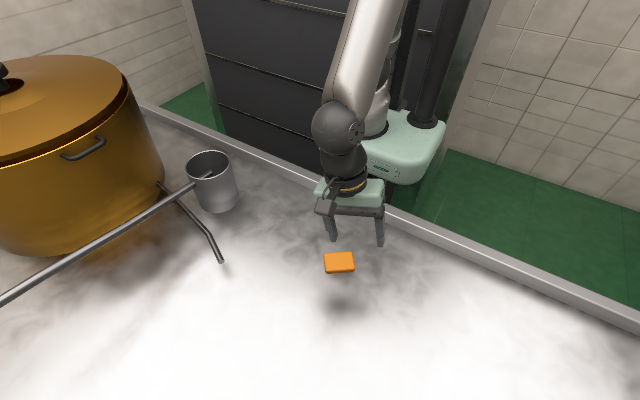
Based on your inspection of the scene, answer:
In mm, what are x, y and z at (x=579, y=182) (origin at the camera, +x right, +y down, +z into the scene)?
(1730, -117, 2054)

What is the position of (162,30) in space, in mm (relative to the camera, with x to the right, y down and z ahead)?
(-1282, -1379, 2507)

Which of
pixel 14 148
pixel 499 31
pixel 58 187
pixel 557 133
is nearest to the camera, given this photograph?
pixel 14 148

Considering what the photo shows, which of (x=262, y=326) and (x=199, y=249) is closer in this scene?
(x=262, y=326)

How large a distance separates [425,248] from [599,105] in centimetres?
176.1

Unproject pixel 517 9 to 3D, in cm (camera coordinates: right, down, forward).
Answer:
(106.3, -102.6, 165.9)

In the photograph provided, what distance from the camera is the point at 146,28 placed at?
94.23 inches

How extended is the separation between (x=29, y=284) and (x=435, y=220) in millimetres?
1843

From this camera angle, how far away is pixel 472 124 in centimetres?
218.0

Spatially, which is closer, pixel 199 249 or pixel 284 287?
pixel 284 287

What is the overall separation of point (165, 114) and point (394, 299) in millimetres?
959

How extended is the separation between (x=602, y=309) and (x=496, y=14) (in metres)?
1.175

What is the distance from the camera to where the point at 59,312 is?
64.6 centimetres

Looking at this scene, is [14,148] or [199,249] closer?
[14,148]

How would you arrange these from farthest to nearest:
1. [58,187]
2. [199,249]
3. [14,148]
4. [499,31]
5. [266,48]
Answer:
[499,31], [266,48], [199,249], [58,187], [14,148]

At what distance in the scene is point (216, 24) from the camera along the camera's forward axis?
1.494 m

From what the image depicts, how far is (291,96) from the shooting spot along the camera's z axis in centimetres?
153.7

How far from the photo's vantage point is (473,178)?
7.117ft

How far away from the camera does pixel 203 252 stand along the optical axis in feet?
2.455

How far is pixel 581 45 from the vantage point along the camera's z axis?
1617 mm

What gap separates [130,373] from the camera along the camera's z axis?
0.571m

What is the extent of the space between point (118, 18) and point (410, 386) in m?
2.819

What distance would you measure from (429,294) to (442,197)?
1491mm
